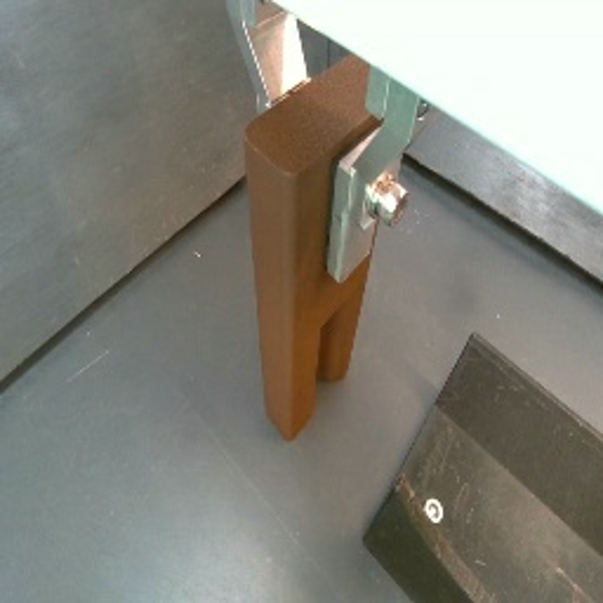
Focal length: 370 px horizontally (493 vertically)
Operator: Does the gap between the lens and point (121, 97) exceed 400 millimetres?
Robot: Nope
Operator: Camera distance of point (373, 55)? Reply in plain English.
Robot: Somewhere near 80 millimetres.
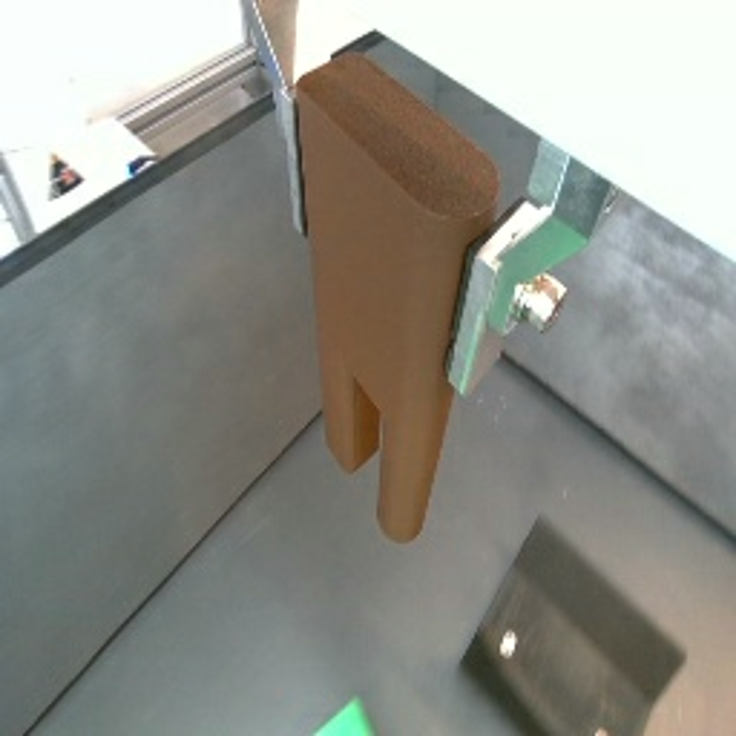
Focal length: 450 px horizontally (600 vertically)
Operator: Does the gap between the lens and point (64, 674) exceed 680 millimetres?
Robot: Nope
Operator: Camera distance of point (35, 567)? Reply in plain English.
Robot: Somewhere near 327 millimetres.
